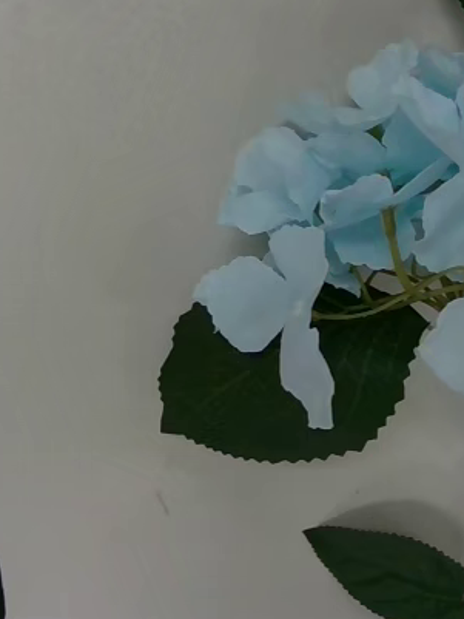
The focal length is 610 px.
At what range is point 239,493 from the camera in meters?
0.27

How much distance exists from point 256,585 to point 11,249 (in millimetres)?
179

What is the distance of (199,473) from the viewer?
26.4 cm

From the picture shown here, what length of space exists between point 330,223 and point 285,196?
2.1 cm

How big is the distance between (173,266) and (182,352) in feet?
0.12

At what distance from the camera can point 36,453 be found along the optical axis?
0.838ft

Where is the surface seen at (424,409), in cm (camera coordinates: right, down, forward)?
(8.5, 4.4, 26.8)

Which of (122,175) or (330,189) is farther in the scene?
(122,175)

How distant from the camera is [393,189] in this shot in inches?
7.07

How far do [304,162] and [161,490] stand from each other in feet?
0.50

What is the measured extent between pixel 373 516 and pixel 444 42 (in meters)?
0.21

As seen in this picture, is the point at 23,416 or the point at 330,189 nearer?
the point at 330,189

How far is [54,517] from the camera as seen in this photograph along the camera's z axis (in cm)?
26.3

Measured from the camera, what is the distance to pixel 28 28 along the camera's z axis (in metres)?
0.22

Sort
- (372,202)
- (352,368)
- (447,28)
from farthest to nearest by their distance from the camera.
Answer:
(447,28)
(352,368)
(372,202)

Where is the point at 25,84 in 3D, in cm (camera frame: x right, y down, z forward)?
(-7.7, -8.4, 22.3)

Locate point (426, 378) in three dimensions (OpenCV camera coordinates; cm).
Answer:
(8.5, 3.0, 26.5)

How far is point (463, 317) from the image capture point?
153 millimetres

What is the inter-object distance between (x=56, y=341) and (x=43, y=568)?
0.10 meters

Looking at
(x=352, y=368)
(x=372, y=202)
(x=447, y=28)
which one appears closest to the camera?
(x=372, y=202)

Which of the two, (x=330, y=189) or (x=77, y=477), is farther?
(x=77, y=477)

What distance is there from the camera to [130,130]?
23.0 centimetres

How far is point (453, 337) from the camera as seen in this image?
0.507ft
